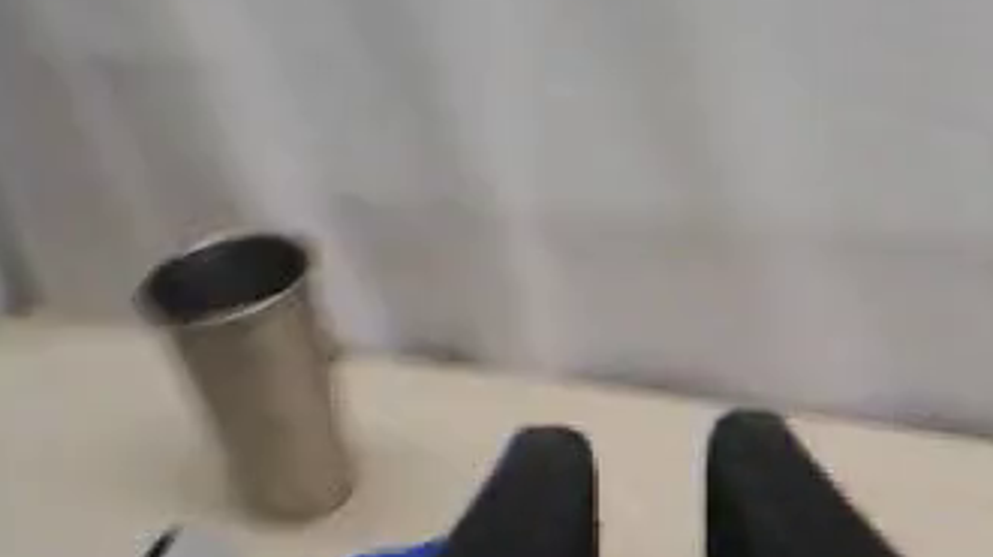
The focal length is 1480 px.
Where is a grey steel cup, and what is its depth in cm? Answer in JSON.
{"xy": [236, 308], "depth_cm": 79.3}
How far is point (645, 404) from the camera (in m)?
0.840
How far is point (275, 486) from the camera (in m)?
0.776
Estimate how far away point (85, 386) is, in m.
0.944
